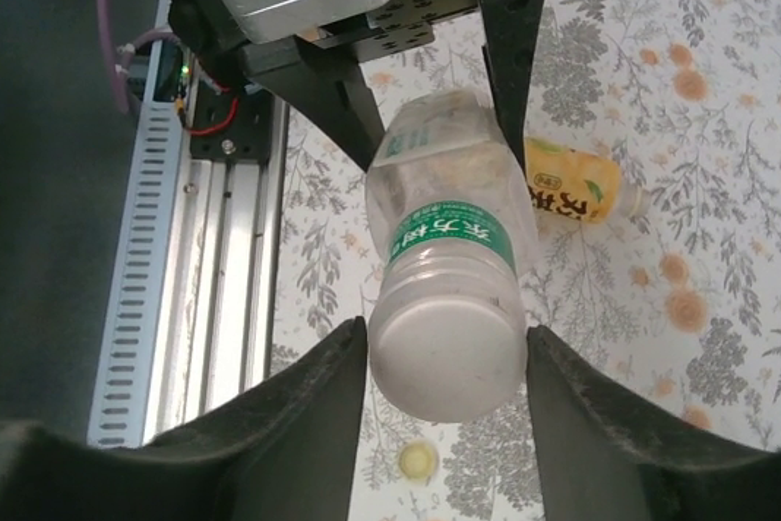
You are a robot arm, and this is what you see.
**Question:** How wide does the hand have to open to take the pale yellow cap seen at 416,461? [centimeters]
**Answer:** Approx. 3.2 cm

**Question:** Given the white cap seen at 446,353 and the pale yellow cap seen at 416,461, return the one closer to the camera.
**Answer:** The white cap

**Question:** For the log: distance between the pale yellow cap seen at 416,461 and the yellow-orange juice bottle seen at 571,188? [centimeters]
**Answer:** Approx. 26.8 cm

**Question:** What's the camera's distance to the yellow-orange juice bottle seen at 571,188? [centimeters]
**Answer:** Approx. 50.8 cm

